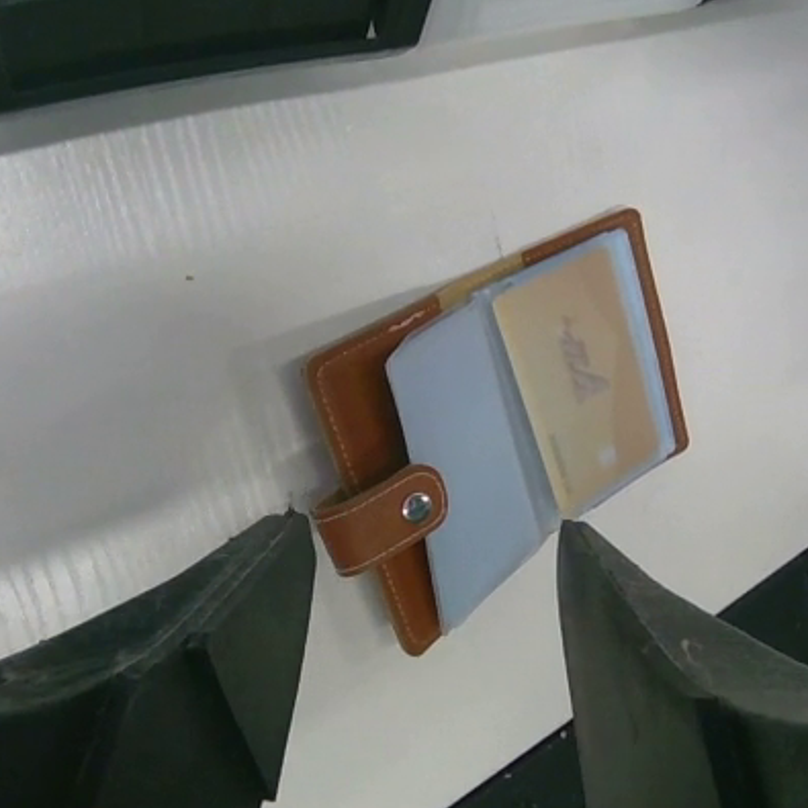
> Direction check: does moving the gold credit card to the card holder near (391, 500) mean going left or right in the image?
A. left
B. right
A. left
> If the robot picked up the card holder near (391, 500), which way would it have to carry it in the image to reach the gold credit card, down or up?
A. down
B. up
B. up
